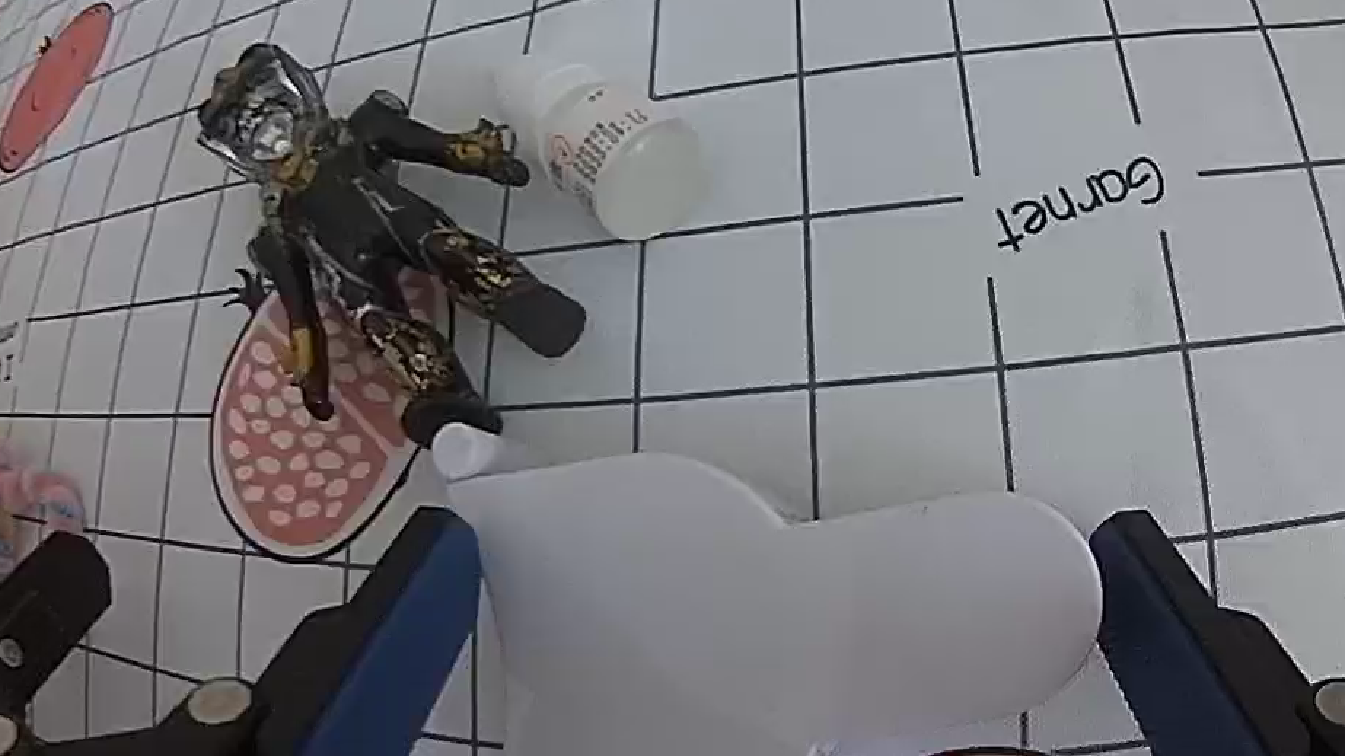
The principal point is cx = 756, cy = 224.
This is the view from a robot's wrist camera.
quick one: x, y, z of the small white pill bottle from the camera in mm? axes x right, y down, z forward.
[-27, -18, 138]
